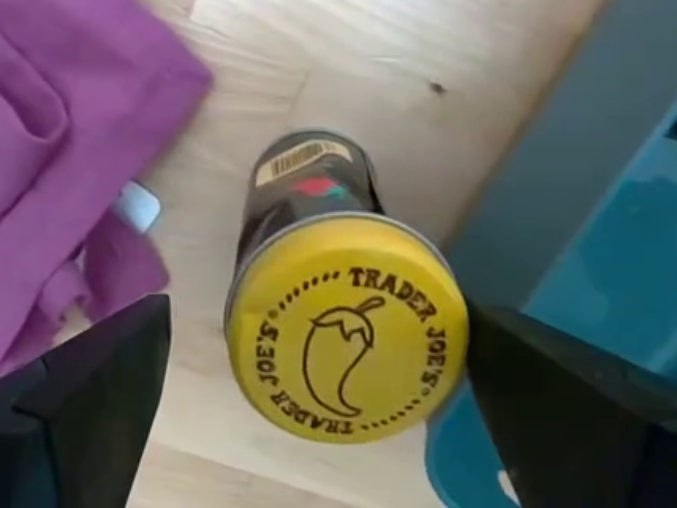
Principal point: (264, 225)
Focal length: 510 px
**Question:** camera frame is x right, y forward, z up. where is the yellow lid, in meters?
**Answer:** (0.015, 0.099, -0.021)

